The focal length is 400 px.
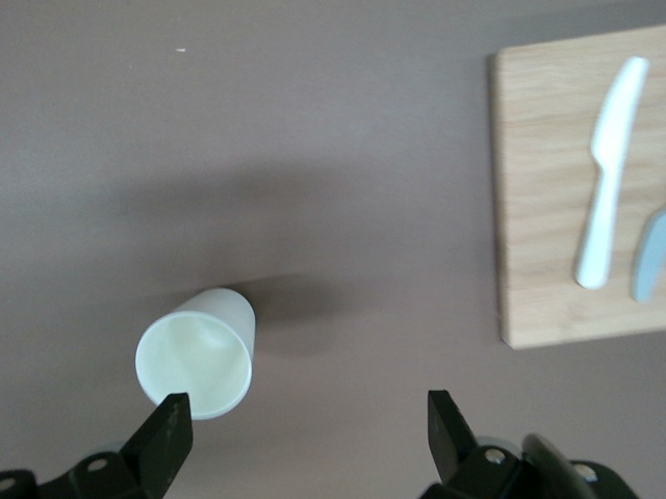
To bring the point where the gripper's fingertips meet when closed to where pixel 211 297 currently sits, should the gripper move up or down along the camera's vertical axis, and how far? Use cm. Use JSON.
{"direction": "up", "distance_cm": 2.5}

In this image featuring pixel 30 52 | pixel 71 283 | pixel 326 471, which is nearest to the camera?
pixel 30 52

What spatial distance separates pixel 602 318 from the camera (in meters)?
0.339

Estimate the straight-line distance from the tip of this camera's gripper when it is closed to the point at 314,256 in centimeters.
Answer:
17.4

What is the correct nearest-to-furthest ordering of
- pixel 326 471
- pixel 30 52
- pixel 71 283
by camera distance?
pixel 30 52 → pixel 71 283 → pixel 326 471

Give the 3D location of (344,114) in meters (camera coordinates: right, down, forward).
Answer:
(0.007, -0.103, 0.305)

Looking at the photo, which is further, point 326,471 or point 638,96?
point 326,471

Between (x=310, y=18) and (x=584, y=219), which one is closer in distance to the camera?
(x=310, y=18)

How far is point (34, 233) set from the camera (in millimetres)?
316

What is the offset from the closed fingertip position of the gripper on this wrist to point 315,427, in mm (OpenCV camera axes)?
(-7, 101, 201)

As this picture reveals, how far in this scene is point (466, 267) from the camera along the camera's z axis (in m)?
0.336

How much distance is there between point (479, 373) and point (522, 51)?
0.264 meters

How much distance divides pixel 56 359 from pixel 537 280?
410 millimetres

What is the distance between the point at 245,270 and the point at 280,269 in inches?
1.14

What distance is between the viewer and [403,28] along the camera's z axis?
0.292 meters

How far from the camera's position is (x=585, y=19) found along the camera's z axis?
0.968 feet

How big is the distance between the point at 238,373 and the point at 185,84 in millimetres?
214

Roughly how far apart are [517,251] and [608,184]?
8.5cm

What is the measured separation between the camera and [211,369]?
29.8 cm

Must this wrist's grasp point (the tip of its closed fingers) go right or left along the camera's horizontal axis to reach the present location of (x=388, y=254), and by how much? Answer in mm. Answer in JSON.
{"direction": "right", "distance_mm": 54}

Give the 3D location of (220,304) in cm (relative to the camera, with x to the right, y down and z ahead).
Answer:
(-8.2, 3.8, 28.8)

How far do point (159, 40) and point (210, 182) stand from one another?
0.350ft

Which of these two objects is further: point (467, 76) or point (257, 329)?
point (257, 329)

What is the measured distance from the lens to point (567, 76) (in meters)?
0.293

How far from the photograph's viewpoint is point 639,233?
323 millimetres

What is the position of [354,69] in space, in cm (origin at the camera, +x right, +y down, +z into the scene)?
(1.4, -13.5, 29.7)

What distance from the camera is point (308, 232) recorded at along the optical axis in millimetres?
324
